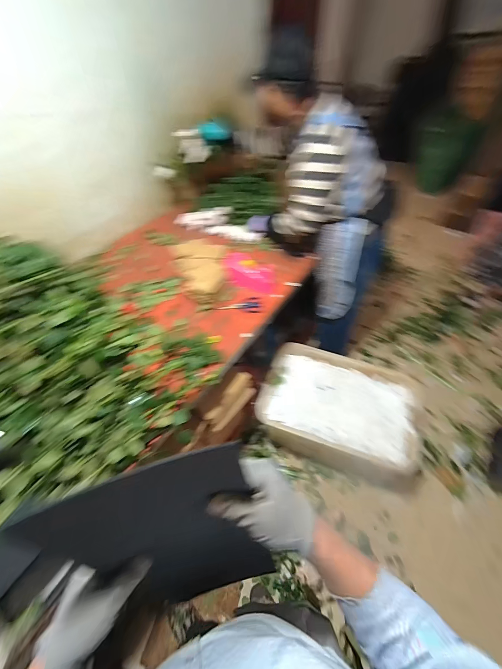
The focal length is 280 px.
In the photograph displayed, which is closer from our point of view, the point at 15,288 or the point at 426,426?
the point at 15,288

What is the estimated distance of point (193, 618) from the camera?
1.04 meters

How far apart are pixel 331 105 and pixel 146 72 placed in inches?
34.64

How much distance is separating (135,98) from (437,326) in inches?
92.79

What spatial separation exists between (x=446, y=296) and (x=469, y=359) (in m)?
0.67

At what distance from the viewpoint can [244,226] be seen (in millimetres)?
1332

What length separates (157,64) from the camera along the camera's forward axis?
123.8cm

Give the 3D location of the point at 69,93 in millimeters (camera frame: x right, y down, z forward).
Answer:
(-709, -940, 1075)

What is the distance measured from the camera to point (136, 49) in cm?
117.1

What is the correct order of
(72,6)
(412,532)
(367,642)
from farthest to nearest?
1. (412,532)
2. (72,6)
3. (367,642)

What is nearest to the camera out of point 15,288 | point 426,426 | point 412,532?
point 15,288

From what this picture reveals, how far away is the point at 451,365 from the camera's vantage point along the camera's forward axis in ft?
5.95

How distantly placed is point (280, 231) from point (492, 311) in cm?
210.4

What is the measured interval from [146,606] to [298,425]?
0.90 m

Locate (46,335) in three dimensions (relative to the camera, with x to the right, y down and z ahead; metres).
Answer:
(-0.598, 0.002, 0.807)

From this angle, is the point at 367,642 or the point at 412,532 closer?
the point at 367,642

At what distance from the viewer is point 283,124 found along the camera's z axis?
3.943 feet

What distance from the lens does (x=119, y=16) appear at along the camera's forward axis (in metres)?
1.10

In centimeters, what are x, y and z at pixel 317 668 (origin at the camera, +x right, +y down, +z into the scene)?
(5.9, 29.8, 24.6)

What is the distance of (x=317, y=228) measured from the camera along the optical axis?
3.733ft

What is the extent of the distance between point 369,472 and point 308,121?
4.800 ft

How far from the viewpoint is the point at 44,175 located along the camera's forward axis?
1060mm

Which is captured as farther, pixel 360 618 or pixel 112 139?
pixel 112 139
